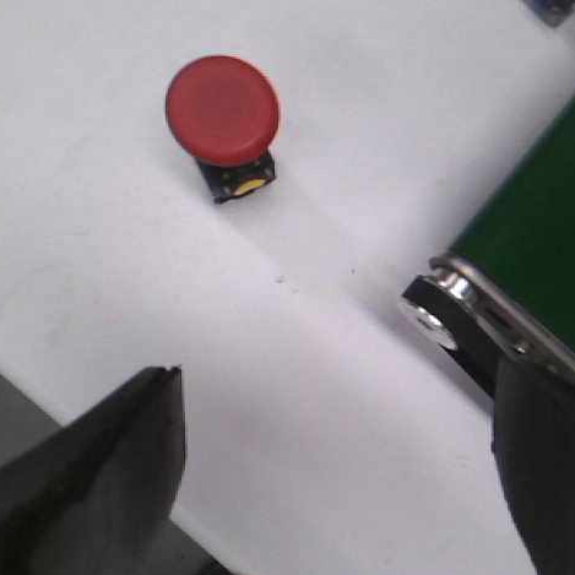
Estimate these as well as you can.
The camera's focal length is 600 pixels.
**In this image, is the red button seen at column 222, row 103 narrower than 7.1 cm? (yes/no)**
Yes.

